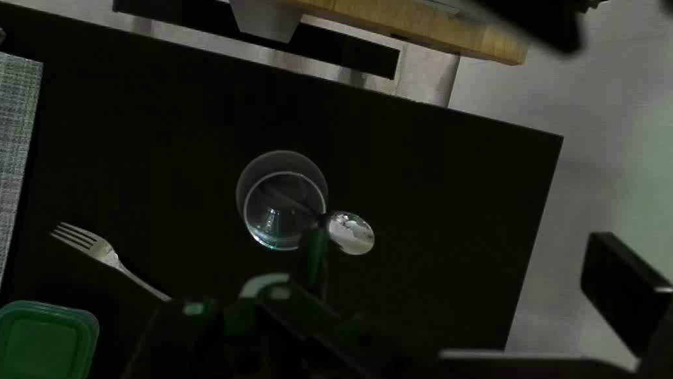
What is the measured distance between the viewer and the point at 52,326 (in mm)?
483

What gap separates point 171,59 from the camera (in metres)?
0.483

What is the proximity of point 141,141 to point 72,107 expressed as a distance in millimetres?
68

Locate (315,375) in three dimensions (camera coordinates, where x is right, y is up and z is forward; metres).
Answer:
(-0.004, -0.037, 0.097)

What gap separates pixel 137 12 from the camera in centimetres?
108.2

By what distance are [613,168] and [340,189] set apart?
0.439m

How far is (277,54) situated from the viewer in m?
1.131

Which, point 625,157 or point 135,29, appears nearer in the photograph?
point 625,157

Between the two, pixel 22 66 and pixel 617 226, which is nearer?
pixel 22 66

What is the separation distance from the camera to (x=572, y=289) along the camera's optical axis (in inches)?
28.99

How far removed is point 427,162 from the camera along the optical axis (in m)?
0.541

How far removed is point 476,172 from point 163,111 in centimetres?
34.5

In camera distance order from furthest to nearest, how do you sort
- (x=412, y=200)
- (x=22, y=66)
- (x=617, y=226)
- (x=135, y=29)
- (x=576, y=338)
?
(x=135, y=29)
(x=576, y=338)
(x=617, y=226)
(x=412, y=200)
(x=22, y=66)

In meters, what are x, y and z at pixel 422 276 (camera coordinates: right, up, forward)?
(0.103, -0.104, 0.569)

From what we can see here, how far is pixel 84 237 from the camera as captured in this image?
500mm

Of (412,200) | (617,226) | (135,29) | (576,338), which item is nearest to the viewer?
(412,200)

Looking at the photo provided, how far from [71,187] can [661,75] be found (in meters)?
0.738

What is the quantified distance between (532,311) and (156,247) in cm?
62.9

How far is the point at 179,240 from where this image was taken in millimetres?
517

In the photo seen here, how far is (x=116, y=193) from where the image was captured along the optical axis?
0.500 metres

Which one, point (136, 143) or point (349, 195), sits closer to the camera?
point (136, 143)

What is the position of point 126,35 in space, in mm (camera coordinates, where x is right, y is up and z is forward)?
(-200, 147, 474)

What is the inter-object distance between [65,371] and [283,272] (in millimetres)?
234
